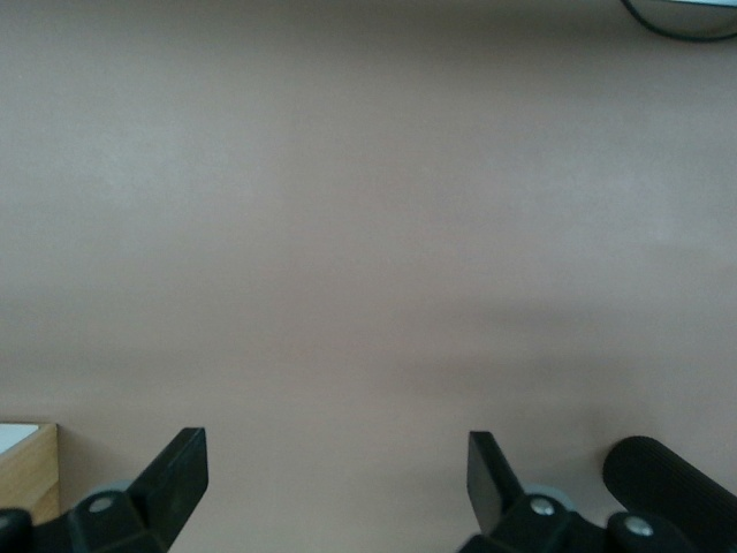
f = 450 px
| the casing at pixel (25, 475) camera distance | 0.488 m |
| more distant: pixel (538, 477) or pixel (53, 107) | Pixel (538, 477) |
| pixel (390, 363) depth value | 0.559 m |
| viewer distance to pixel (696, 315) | 0.579 m |
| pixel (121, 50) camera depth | 0.490 m |
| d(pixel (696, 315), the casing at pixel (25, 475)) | 0.830 m |
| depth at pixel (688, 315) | 0.578 m |
